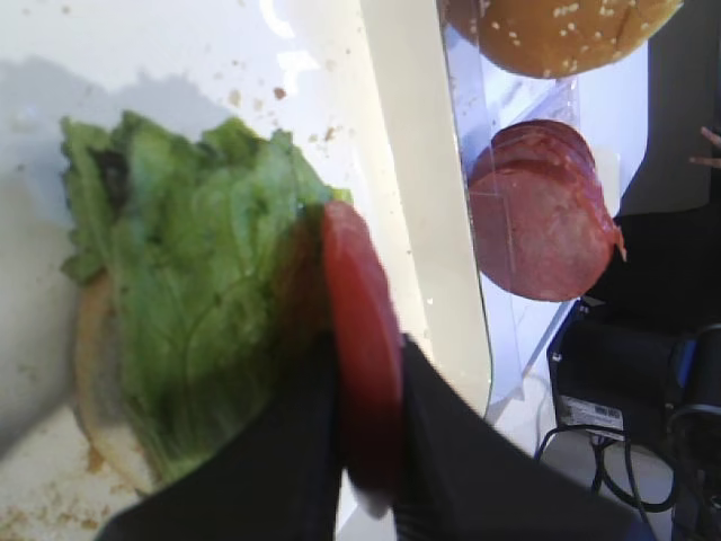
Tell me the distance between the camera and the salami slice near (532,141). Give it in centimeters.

23 centimetres

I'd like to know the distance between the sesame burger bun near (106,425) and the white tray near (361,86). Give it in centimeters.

13 centimetres

